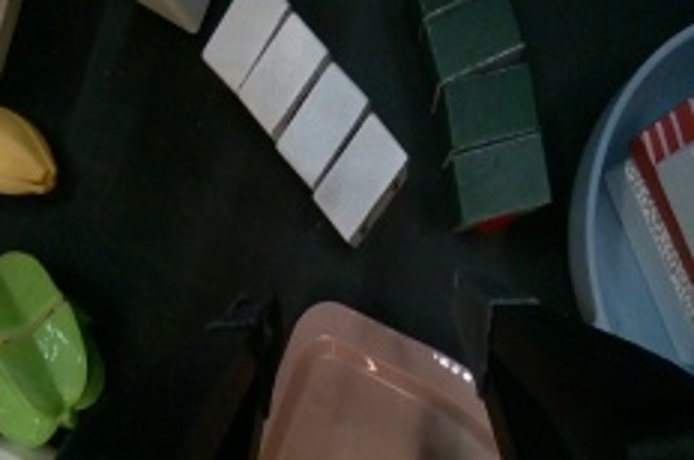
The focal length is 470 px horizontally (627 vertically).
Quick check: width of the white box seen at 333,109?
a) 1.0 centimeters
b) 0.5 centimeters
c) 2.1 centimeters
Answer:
c)
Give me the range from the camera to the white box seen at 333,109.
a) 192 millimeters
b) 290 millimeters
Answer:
a)
